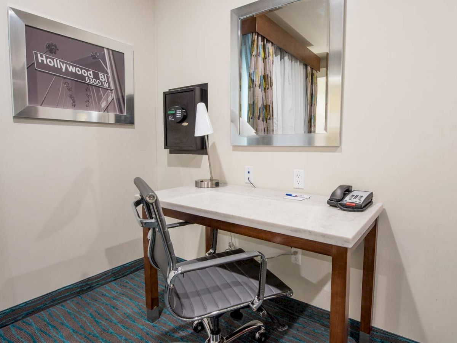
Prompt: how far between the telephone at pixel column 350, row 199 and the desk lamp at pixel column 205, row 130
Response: The vector from the telephone at pixel column 350, row 199 to the desk lamp at pixel column 205, row 130 has a length of 0.93 meters.

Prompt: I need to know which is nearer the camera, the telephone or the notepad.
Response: In this photo, of the telephone and the notepad, the one closer to the camera is the telephone.

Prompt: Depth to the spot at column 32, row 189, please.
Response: The camera sees the spot at column 32, row 189 at a depth of 1.95 meters.

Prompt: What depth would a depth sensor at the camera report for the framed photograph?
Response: The framed photograph is at a depth of 2.06 meters.

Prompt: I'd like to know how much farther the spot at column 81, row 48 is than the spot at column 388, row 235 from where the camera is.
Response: Depth-wise, the spot at column 81, row 48 exceeds the spot at column 388, row 235 by 0.43 meters.

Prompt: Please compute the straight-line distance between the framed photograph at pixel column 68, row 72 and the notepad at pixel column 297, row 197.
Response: The distance of the framed photograph at pixel column 68, row 72 from the notepad at pixel column 297, row 197 is about 1.60 meters.

